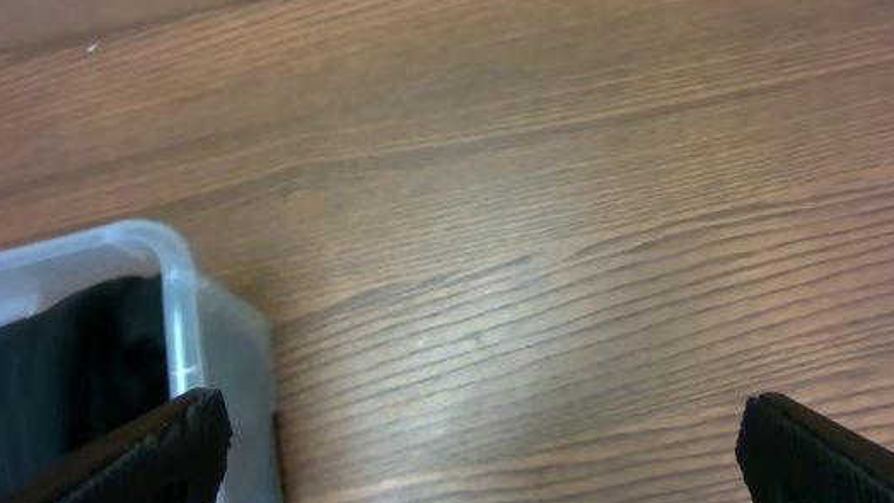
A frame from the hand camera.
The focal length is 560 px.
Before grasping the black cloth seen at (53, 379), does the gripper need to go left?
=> Yes
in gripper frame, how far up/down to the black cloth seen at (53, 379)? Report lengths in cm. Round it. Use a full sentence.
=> The gripper's vertical error to the black cloth seen at (53, 379), expressed in its own frame, is 8 centimetres down.
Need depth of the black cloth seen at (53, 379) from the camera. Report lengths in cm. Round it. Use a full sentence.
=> From the viewpoint of this photo, the black cloth seen at (53, 379) is 23 centimetres away.
